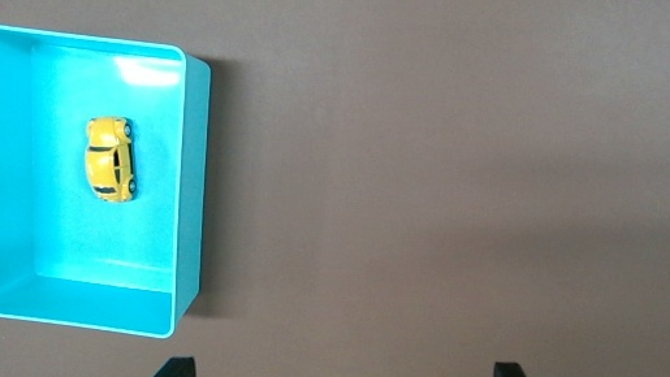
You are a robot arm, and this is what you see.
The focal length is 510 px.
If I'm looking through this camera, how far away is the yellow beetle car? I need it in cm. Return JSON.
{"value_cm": 59.4}
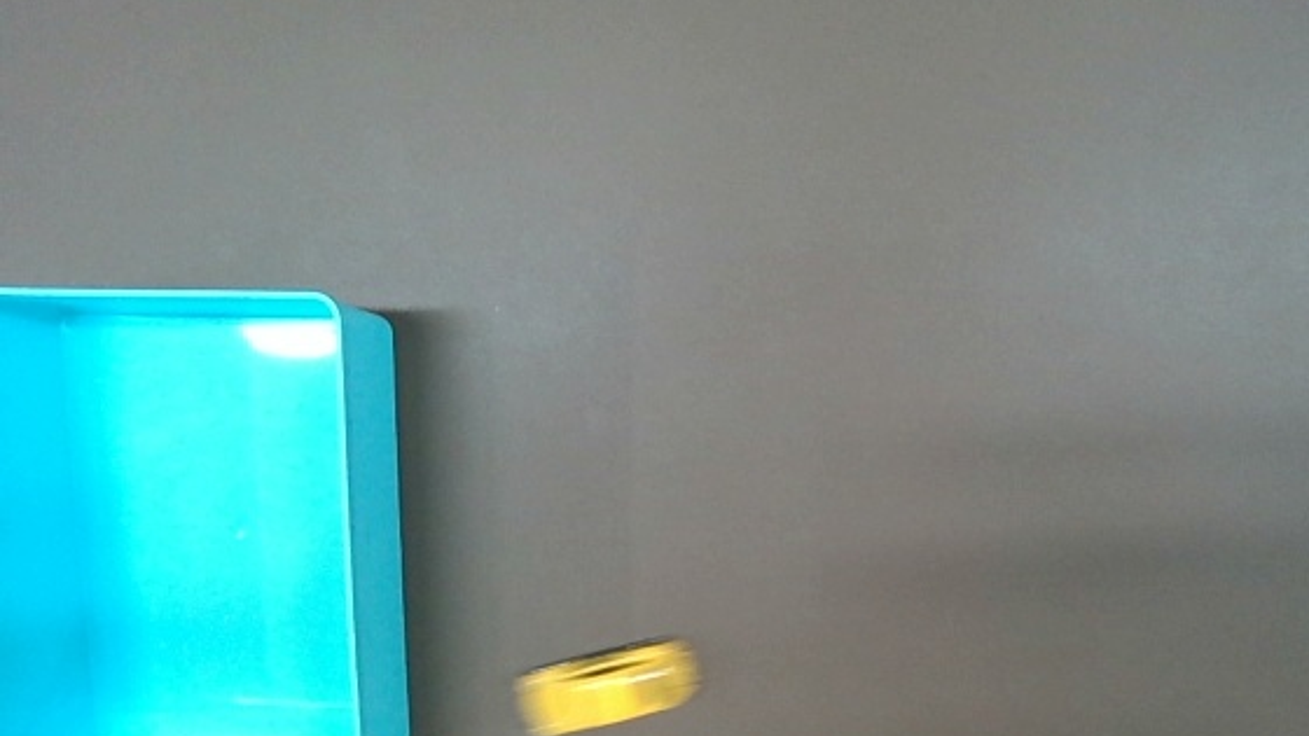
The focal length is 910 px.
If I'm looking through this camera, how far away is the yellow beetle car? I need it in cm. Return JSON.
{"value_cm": 63.0}
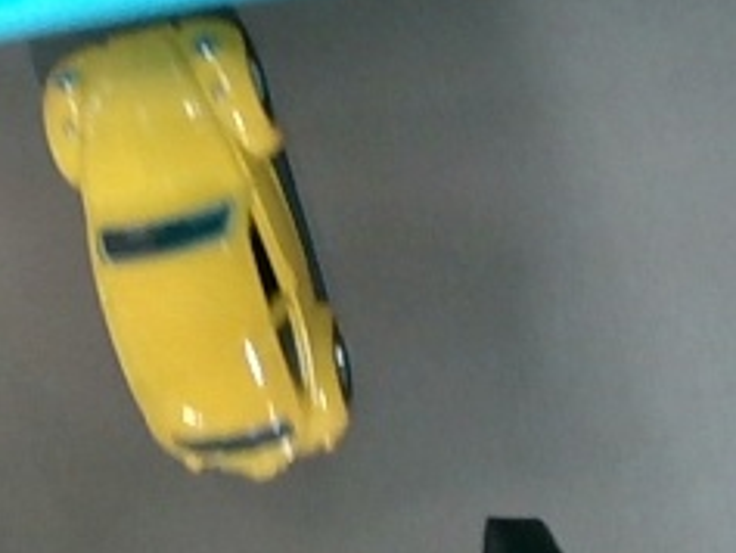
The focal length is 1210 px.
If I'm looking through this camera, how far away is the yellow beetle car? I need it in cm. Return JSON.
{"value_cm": 24.8}
